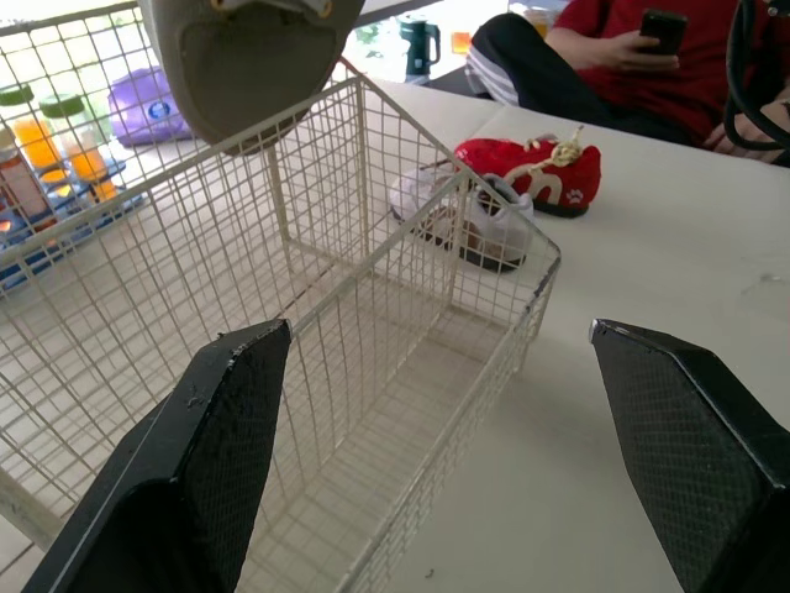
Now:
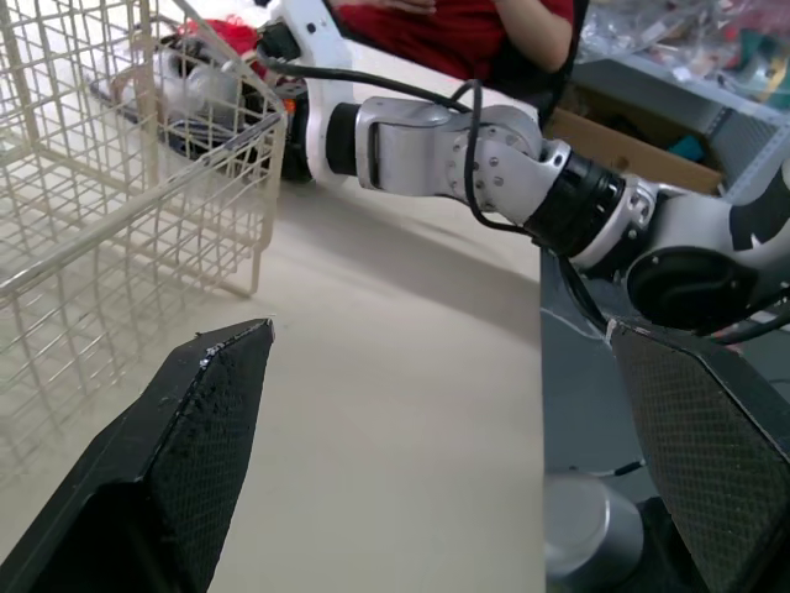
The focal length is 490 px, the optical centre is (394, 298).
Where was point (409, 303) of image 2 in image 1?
hidden
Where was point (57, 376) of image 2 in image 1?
[420, 455]
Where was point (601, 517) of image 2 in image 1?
out of view
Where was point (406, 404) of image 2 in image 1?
hidden
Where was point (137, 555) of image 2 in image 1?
on the gripper
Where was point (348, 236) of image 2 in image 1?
hidden
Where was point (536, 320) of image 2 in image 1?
out of view
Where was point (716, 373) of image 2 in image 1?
on the gripper
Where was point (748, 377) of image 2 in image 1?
on the gripper
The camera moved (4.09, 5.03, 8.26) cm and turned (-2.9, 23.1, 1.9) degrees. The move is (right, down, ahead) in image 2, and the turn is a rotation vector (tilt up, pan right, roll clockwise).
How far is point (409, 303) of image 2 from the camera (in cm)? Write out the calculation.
In image 1: hidden, so can't triangulate
Depth: about 30.3 cm
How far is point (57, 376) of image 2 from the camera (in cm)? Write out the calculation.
In image 1: (420, 455)
Lens distortion: small
Without the rotation = (420, 455) rotated by (2.9, -23.1, -1.9) degrees = (221, 439)
Disparity in x = 221 - 57 = 164 px
Pixels from centre = 221 - 394 = -173 px
Depth = (focal length * move right - pixels from centre * move ahead) / disparity = (490 * 4.09 - (-173) * 8.26) / 164 = (2004.1 - (-1428.98)) / 164 = 3433.08 / 164 = 20.9 cm
